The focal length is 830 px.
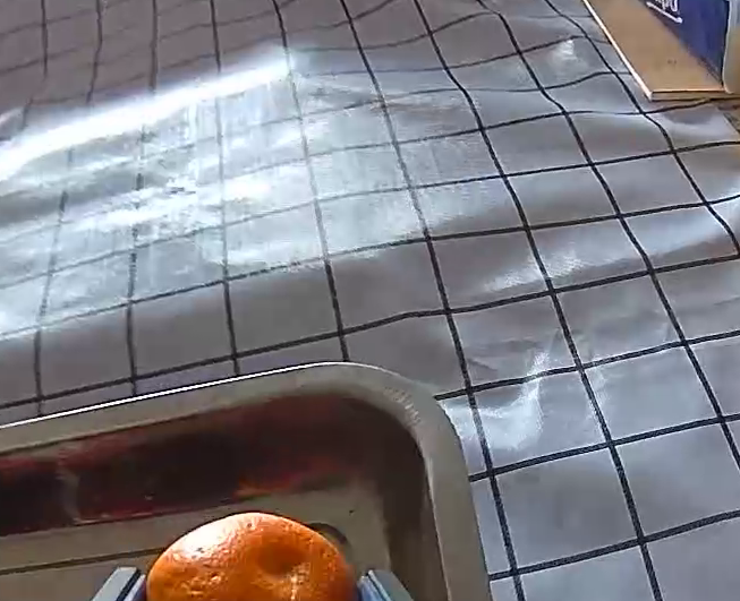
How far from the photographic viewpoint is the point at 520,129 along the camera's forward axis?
1.260 ft

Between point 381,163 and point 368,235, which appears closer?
point 368,235

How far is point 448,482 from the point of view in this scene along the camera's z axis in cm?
23.4

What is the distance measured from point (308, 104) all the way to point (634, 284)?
0.19 meters

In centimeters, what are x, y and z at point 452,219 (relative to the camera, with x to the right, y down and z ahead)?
(3.4, -3.3, 34.4)

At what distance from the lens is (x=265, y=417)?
26.5 cm

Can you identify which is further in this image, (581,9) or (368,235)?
(581,9)

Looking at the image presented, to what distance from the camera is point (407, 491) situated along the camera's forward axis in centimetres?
24.7

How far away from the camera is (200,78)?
18.59 inches

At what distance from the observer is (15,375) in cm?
32.2

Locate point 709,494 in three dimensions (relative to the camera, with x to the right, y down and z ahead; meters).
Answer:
(0.110, 0.059, 0.250)

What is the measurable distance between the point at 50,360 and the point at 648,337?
23.2 centimetres

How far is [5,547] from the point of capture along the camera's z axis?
27.2 cm

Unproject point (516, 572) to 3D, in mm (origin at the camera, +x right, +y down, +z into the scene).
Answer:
(46, 81, 245)

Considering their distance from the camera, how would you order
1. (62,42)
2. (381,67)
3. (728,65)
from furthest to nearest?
1. (62,42)
2. (381,67)
3. (728,65)

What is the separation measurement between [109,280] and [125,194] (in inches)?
2.46

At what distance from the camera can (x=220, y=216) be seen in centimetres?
36.6

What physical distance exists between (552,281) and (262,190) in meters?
0.14

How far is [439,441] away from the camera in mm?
244

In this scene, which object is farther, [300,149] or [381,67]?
[381,67]

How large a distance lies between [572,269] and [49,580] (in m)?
0.22

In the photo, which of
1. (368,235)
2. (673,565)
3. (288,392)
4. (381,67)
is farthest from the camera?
(381,67)

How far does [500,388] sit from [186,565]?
183 millimetres
